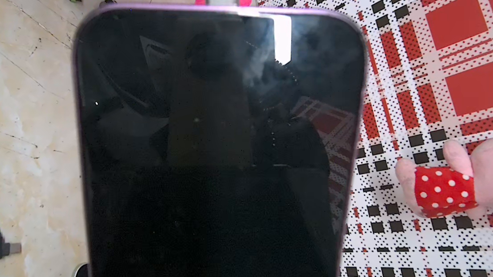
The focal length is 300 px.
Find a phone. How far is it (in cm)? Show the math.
Location: (220, 96)
Opposite edges: (85, 208), (346, 208)
Size in the image = 346 − 85 = 261 px
Physical size ≈ 7.0 cm
Depth = focal length × physical size / size in the image = 300 × 7.0 / 261 = 8.0 cm
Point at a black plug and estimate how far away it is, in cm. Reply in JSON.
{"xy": [2, 248], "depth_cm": 25.2}
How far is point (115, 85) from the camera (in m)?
0.074
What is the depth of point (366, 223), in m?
0.607
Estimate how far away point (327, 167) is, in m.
0.079
